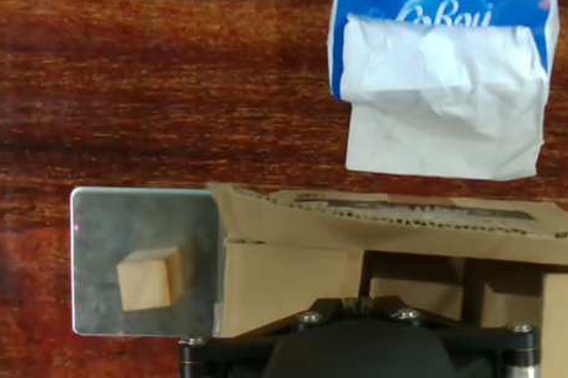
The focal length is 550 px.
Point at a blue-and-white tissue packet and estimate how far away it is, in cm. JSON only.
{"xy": [446, 22], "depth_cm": 34.9}
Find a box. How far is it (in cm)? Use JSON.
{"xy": [545, 280], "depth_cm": 26.7}
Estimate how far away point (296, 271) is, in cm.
25.8
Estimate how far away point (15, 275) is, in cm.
40.3
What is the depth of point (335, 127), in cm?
40.4
